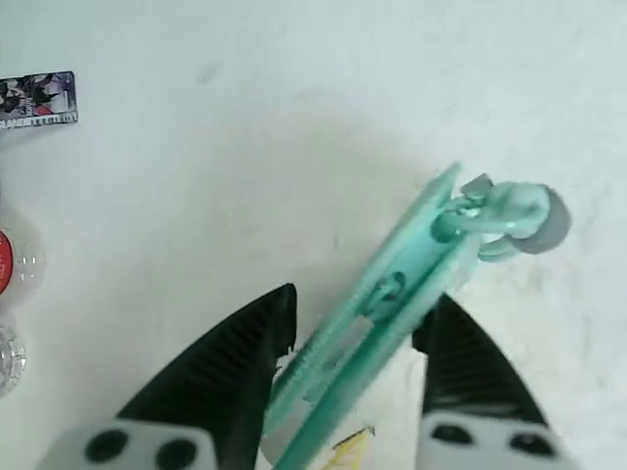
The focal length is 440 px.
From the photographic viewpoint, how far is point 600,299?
29.3 cm

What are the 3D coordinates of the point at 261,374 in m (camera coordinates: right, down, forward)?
(-0.014, 0.032, 0.103)

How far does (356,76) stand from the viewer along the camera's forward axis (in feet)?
1.171

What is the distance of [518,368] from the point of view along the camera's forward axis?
0.294 m

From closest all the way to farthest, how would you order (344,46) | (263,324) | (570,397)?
(263,324) → (570,397) → (344,46)

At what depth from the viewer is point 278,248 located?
35.3 centimetres

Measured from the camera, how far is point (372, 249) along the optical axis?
0.334 meters

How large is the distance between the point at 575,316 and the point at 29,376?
44.7 centimetres

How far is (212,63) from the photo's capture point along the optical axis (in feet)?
1.288

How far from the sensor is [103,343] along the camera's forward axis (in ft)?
1.247

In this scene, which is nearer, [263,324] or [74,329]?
[263,324]

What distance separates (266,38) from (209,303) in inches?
9.07

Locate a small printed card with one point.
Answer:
[39,98]

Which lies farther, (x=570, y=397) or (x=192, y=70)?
(x=192, y=70)

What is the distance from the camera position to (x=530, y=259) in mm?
304

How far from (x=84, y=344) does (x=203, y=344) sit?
336 millimetres

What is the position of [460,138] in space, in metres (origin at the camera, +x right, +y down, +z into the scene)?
(0.103, -0.072, 0.329)

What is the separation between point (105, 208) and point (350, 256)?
0.751ft
